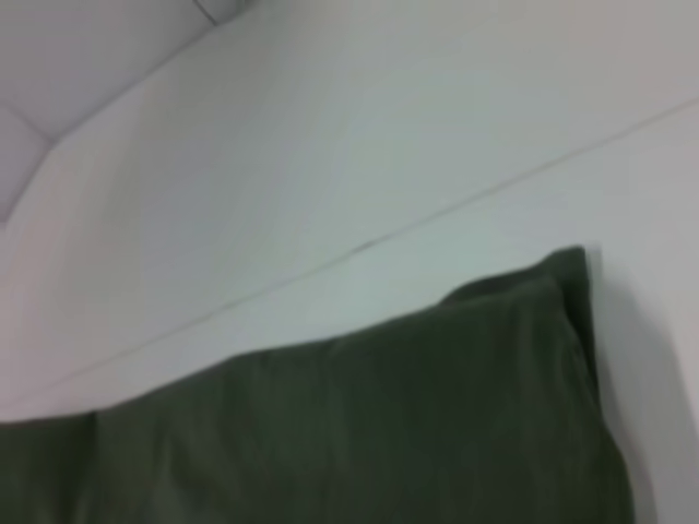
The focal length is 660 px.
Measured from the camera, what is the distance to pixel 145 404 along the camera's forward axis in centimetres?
43.8

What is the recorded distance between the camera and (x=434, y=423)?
11.19 inches

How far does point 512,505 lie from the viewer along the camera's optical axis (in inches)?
9.43

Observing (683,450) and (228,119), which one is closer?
(683,450)

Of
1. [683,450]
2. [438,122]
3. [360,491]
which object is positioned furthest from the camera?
[438,122]

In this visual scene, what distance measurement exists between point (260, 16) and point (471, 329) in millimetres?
701

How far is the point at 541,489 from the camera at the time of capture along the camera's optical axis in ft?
0.78

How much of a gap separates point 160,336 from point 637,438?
35.4cm

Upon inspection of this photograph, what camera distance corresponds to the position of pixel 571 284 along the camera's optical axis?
0.29 meters

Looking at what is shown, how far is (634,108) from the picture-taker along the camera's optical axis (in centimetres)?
34.1

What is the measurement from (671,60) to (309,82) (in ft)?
1.17

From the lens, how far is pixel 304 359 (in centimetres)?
36.6

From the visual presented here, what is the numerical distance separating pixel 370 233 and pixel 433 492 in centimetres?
18.7

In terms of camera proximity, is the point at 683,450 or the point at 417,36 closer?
the point at 683,450

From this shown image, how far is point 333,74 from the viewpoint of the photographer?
0.61m

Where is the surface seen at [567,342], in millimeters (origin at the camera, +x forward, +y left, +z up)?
(267, -85, -31)

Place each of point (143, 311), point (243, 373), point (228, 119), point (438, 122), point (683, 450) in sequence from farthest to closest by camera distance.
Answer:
point (228, 119) → point (143, 311) → point (438, 122) → point (243, 373) → point (683, 450)

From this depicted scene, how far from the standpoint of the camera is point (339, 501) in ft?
0.95

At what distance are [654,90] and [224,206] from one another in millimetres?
353

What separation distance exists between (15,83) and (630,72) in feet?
3.34

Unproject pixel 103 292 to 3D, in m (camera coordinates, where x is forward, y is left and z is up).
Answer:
(0.613, 0.232, -0.024)

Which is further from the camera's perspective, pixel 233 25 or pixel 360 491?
pixel 233 25

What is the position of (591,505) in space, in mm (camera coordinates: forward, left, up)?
(223, -79, -80)
